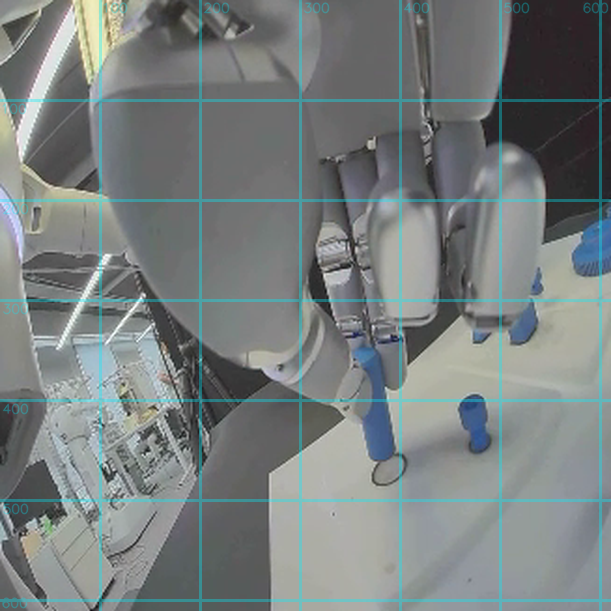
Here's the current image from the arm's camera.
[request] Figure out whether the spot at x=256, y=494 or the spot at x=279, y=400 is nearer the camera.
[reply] the spot at x=256, y=494
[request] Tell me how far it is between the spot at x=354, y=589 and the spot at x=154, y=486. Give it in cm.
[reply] roughly 349.2 cm
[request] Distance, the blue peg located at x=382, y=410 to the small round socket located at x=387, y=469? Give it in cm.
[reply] roughly 3.5 cm
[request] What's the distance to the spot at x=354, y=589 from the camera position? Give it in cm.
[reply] roughly 8.1 cm
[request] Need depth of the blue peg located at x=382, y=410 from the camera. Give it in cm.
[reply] roughly 12.5 cm
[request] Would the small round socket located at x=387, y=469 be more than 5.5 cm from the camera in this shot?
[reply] yes
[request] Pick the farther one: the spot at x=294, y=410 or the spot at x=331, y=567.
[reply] the spot at x=294, y=410
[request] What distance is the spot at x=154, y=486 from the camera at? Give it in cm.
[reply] roughly 246.7 cm
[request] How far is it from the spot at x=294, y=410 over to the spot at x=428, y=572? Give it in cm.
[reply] roughly 29.1 cm
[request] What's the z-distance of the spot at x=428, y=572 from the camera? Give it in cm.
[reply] roughly 6.8 cm
